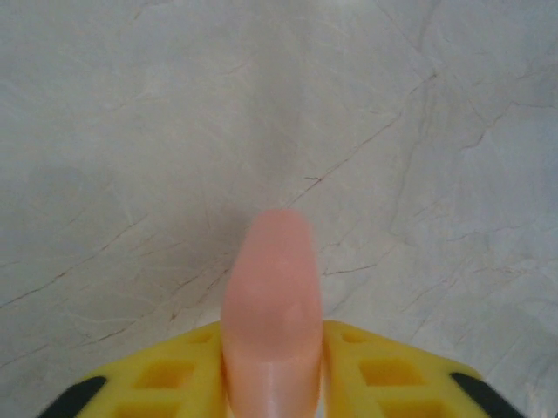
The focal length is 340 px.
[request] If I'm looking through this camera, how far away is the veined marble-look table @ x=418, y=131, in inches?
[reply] Its depth is about 6.8 inches.
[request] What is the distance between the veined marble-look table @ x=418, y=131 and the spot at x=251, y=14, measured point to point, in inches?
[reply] I'd say 4.0 inches.
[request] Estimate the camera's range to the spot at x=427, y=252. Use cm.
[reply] About 17.9 centimeters from the camera.
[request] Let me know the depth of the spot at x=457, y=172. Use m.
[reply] Estimated at 0.192 meters.
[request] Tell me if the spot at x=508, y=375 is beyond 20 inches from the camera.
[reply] no
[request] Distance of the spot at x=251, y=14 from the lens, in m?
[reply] About 0.124 meters from the camera.
